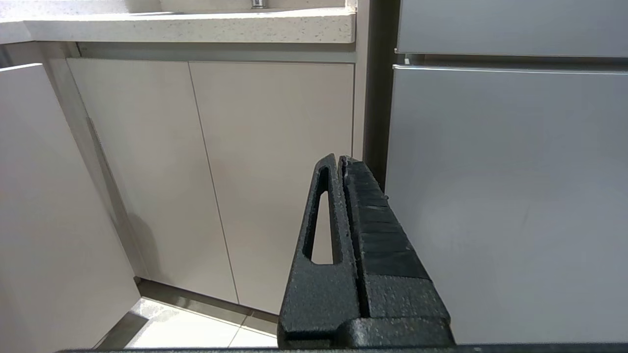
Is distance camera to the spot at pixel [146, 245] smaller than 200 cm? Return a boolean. true
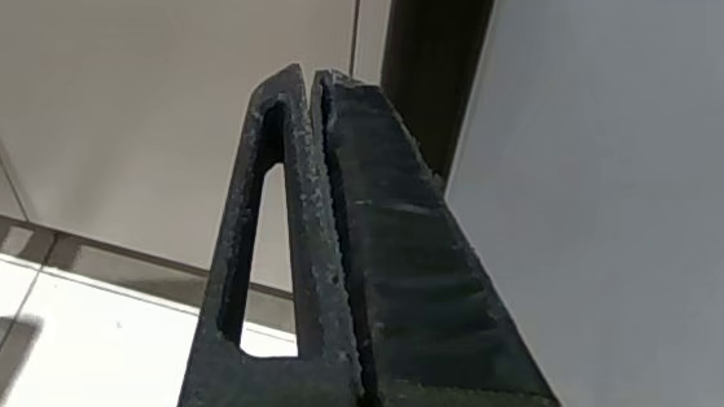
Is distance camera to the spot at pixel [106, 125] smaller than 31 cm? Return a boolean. false
